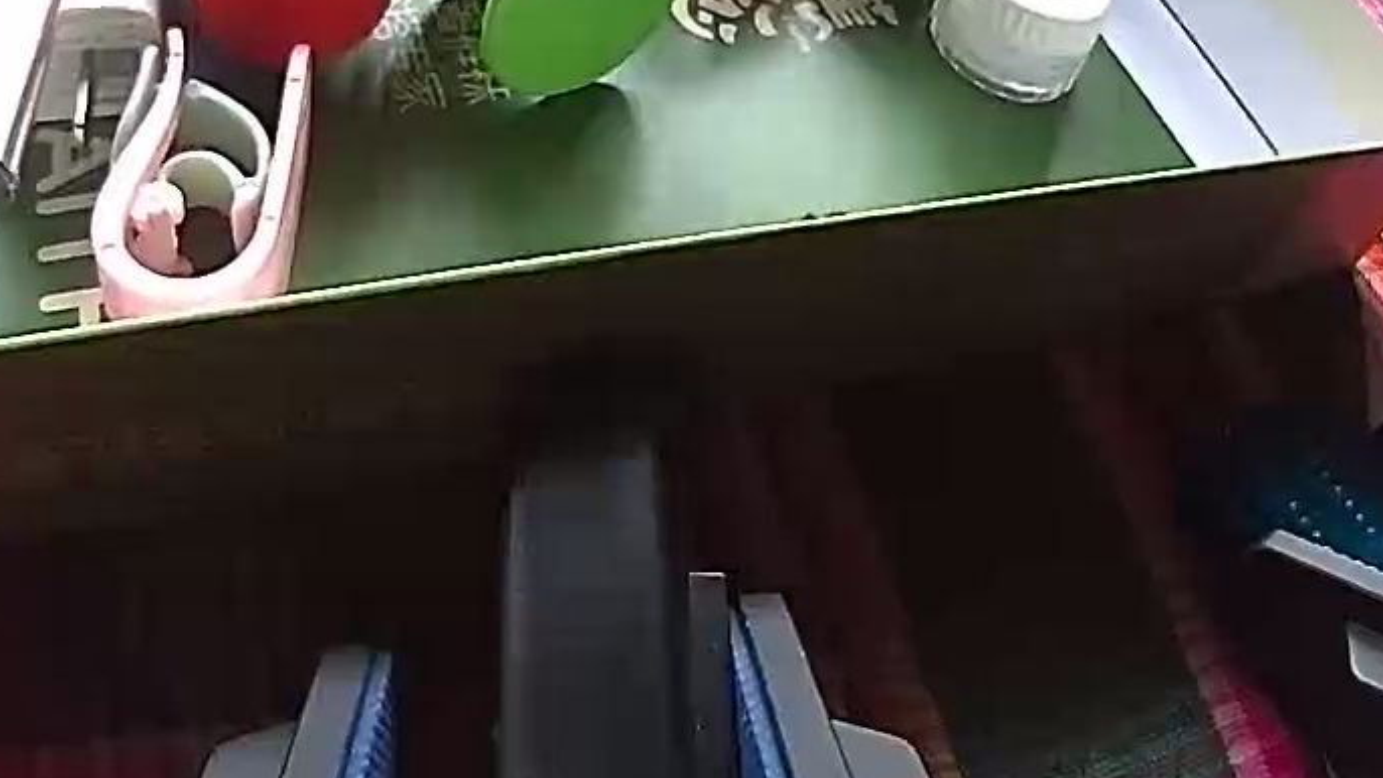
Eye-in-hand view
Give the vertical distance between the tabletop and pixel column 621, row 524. Its height is 2.6 cm.
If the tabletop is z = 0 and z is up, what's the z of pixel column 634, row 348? Its height is 2.2 cm.
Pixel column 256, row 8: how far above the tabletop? It's 1.8 cm up.
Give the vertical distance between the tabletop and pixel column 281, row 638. It's 0.0 cm up.
